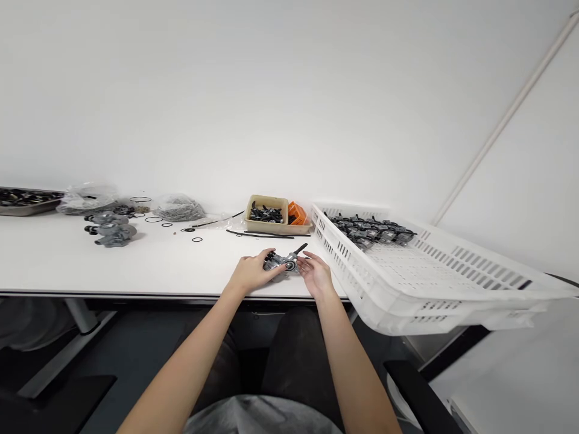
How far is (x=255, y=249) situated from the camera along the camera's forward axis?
0.591m

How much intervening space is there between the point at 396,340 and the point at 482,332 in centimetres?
74.5

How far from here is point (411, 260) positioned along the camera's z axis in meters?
0.649

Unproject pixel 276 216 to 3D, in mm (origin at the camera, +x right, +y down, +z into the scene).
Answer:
(-49, -5, 735)

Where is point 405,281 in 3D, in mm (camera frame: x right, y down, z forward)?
(321, 234, 515)

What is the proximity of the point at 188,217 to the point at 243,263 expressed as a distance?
40.6 centimetres

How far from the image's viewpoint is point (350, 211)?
34.61 inches

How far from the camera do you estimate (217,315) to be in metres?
0.315

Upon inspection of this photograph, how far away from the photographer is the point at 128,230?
1.674 ft

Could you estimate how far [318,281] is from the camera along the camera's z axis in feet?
1.326

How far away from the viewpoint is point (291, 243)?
0.656 metres

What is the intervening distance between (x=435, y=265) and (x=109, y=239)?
0.987m

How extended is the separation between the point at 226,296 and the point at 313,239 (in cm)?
41.9

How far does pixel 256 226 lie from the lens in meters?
0.688

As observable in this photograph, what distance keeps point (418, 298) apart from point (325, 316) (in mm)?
172

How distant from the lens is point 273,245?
2.040 ft

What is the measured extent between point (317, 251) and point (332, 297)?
251mm

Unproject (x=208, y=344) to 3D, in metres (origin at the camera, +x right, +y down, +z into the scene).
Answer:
(-0.123, 0.254, 0.287)
